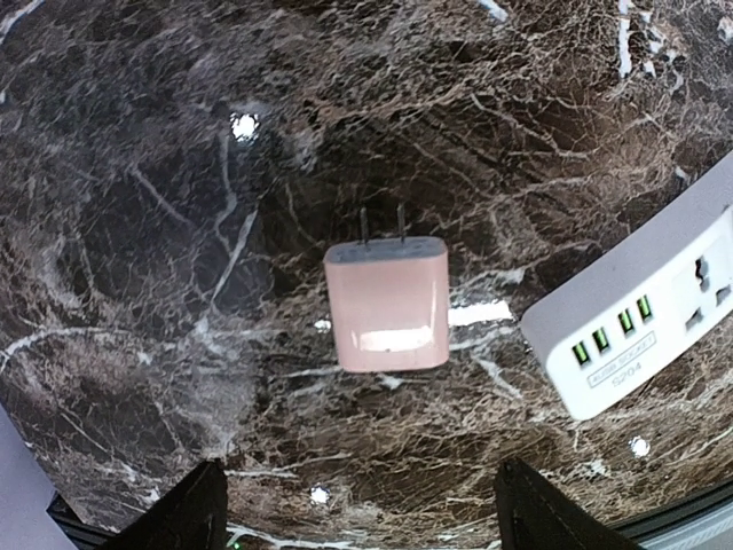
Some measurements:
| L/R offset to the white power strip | right: 9.8cm |
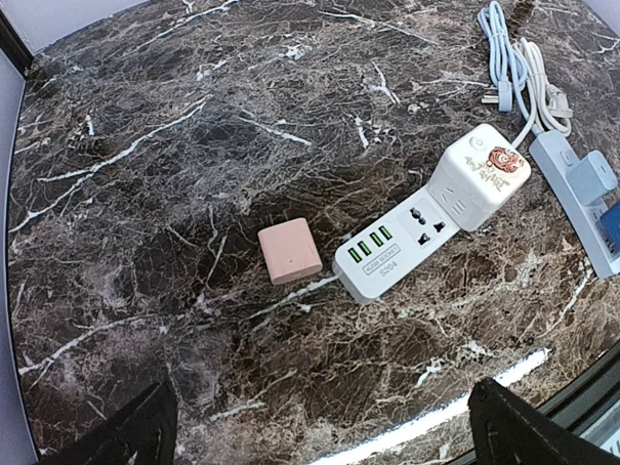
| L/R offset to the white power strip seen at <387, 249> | right: 5.0cm |
